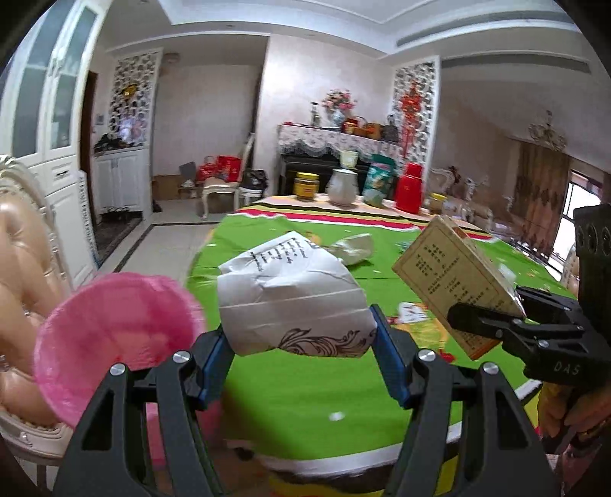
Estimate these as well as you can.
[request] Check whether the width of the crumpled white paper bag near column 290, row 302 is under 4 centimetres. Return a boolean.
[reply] false
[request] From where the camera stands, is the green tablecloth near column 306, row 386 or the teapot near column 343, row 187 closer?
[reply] green tablecloth
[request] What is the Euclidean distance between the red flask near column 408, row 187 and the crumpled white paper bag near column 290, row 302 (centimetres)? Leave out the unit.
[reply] 108
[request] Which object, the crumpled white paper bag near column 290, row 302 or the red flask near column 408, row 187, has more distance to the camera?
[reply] red flask
